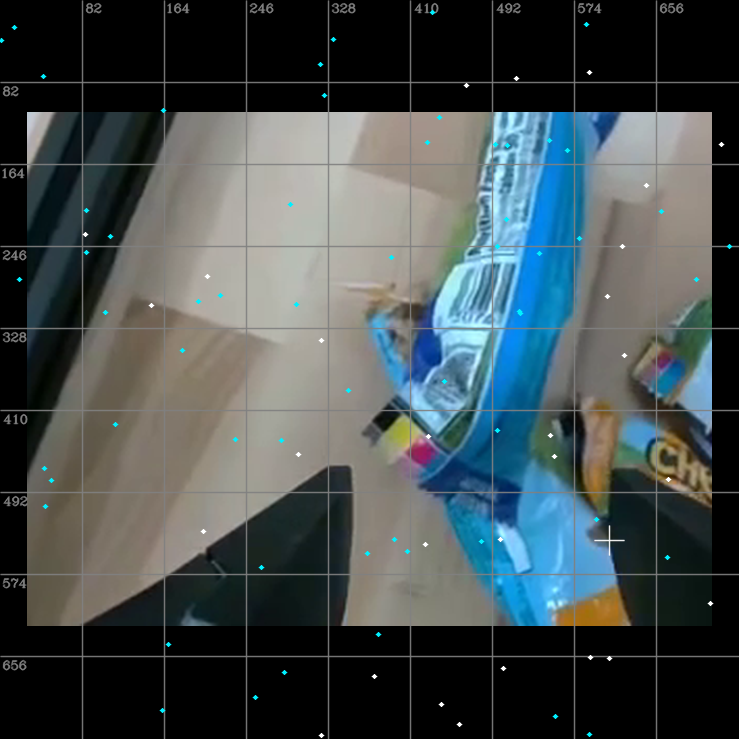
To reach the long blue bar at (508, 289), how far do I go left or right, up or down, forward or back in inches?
0.3 inches right; 1.0 inches up; 1.5 inches forward
